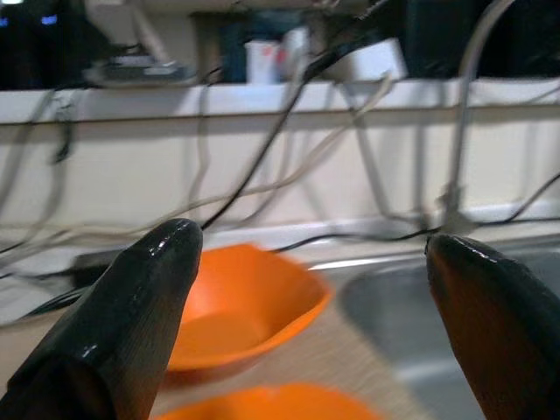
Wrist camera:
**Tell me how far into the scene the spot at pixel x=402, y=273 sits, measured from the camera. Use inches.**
18.3 inches, roughly.

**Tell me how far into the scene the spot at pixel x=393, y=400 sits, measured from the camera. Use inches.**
9.3 inches, roughly.

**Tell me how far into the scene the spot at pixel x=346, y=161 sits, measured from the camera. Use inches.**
20.5 inches, roughly.

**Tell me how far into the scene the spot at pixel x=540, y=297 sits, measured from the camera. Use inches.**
2.5 inches, roughly.

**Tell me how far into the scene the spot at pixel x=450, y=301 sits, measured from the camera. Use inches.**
3.4 inches, roughly.

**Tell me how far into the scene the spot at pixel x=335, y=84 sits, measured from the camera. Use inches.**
18.3 inches, roughly.

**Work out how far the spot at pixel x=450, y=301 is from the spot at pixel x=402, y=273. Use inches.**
The distance is about 15.7 inches.

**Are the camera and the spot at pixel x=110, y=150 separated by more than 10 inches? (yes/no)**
Yes

